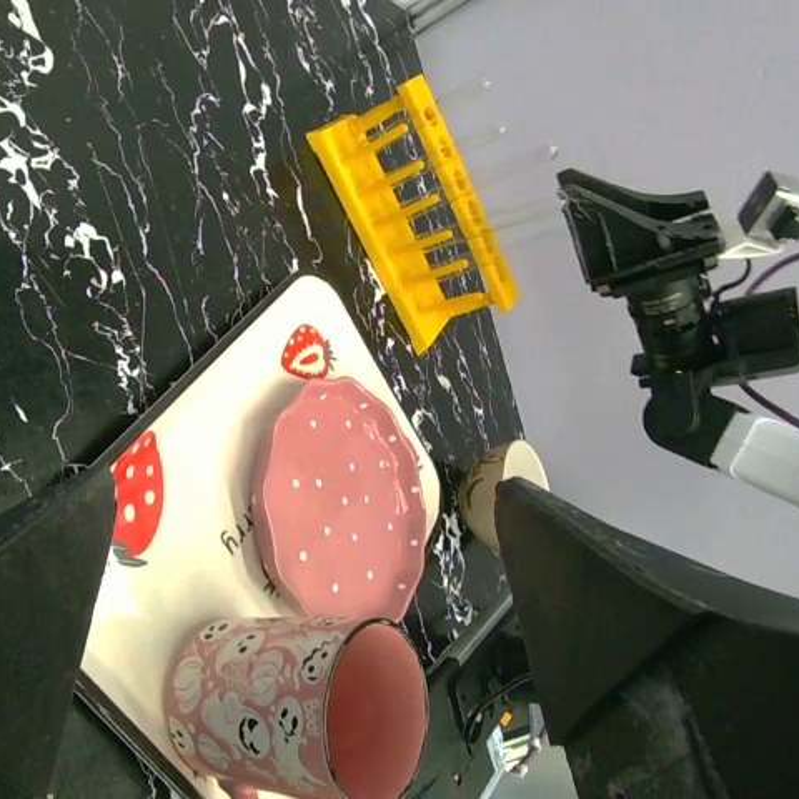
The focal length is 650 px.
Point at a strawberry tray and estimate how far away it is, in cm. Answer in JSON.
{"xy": [185, 566], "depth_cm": 38.5}
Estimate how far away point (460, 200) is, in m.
0.60
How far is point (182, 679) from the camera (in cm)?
34.9
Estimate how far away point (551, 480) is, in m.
0.91
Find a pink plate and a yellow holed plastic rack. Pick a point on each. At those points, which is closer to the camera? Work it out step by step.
Pink plate: pixel (340, 516), depth ≈ 49.1 cm
Yellow holed plastic rack: pixel (343, 148), depth ≈ 60.3 cm
Comparison: 49.1 < 60.3
Answer: pink plate
